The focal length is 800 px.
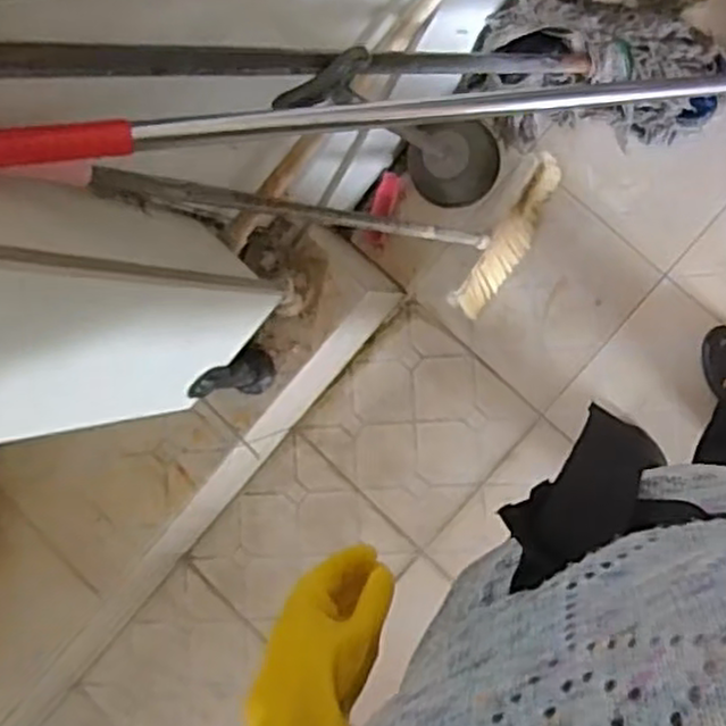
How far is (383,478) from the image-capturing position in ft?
4.931

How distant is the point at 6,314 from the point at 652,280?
36.92 inches

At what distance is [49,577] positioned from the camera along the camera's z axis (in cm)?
153.2

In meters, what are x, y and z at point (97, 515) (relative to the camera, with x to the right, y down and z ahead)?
(-0.412, 0.236, 1.428)

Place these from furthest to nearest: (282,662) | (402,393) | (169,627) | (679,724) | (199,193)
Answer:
1. (169,627)
2. (402,393)
3. (199,193)
4. (282,662)
5. (679,724)

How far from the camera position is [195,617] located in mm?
1724

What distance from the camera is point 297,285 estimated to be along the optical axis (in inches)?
49.34

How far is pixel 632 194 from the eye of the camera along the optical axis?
1304 millimetres

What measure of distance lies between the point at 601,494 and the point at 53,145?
578mm

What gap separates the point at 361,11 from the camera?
3.413 ft

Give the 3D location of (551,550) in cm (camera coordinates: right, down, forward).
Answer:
(7.6, 7.3, 31.7)

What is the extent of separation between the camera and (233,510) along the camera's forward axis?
5.352ft

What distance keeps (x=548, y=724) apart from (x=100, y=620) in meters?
1.441

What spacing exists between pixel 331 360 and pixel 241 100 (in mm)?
609

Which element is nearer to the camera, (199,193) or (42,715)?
(199,193)

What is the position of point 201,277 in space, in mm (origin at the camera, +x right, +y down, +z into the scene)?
(-192, -111, 1046)

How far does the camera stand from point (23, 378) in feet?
3.284

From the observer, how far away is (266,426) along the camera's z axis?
1.339 metres

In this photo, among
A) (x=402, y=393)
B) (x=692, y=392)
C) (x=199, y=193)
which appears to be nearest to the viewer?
(x=199, y=193)

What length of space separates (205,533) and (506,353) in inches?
26.76

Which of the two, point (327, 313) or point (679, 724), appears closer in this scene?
point (679, 724)

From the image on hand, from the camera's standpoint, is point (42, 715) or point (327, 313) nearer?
point (327, 313)

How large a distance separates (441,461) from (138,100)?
2.695 feet
